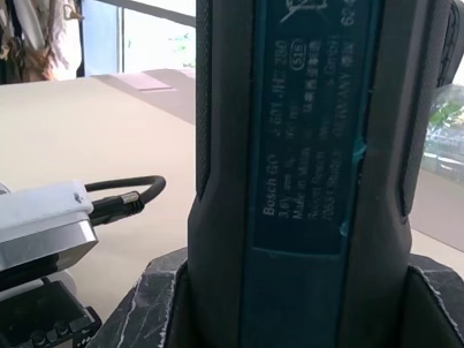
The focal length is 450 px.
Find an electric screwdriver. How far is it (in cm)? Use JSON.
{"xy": [321, 29], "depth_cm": 5.7}
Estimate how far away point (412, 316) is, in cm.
7.5
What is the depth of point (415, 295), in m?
0.075
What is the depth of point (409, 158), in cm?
6.5
